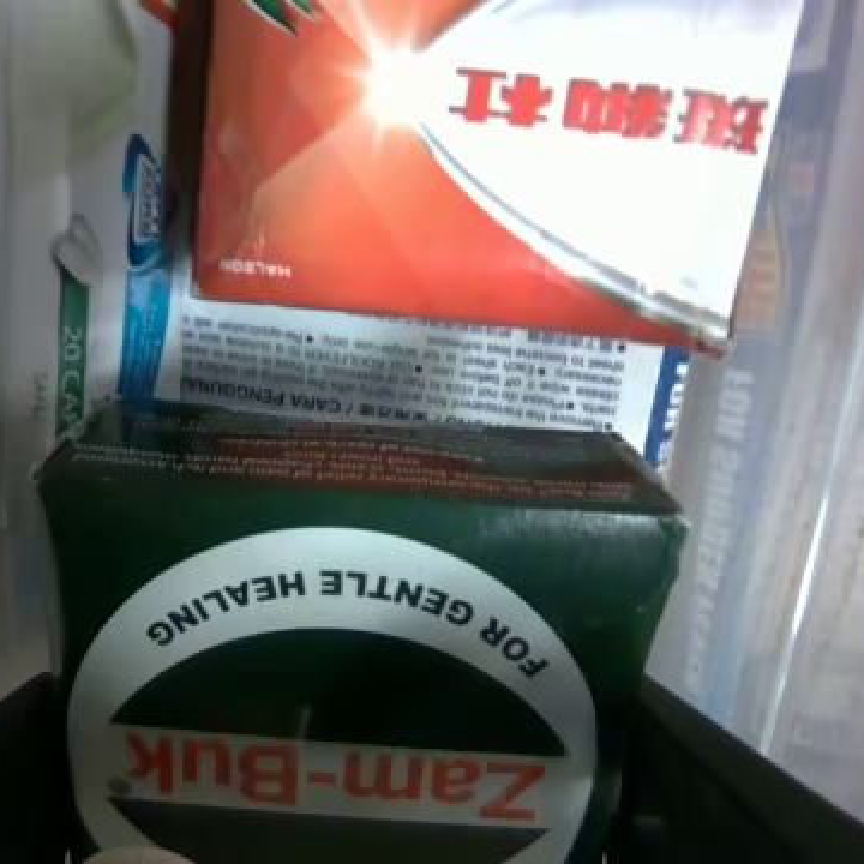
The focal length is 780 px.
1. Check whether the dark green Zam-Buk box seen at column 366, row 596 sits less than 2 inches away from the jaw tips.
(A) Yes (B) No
(A) Yes
